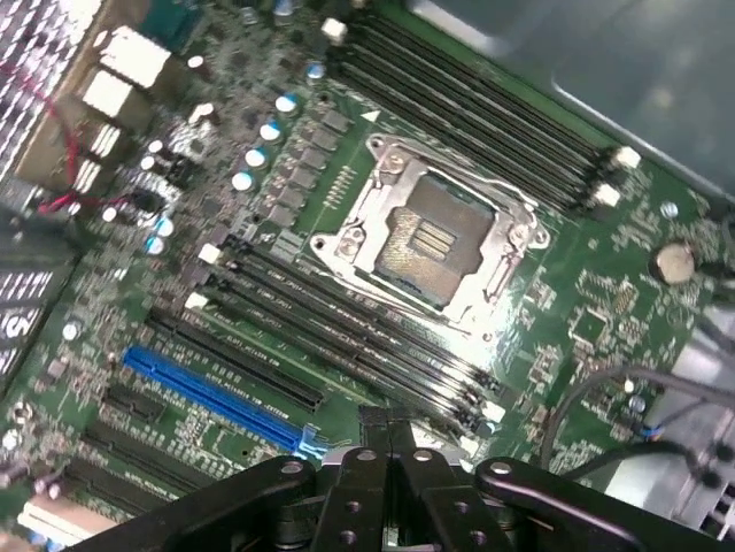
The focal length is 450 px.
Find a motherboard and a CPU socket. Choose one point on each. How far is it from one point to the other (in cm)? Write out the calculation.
Motherboard: pixel (342, 217), depth: about 21.9 cm
CPU socket: pixel (432, 240), depth: about 22.1 cm
Difference in the image plane: about 4.5 cm
Depth difference = 22.1 - 21.9 = 0.2 cm
Straight-line distance = sqrt(difference in the image plane^2 + depth difference^2) = sqrt(4.5^2 + 0.2^2) = 4.5 cm
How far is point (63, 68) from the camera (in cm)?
17.2
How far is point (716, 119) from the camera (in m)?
0.183
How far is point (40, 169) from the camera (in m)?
0.186
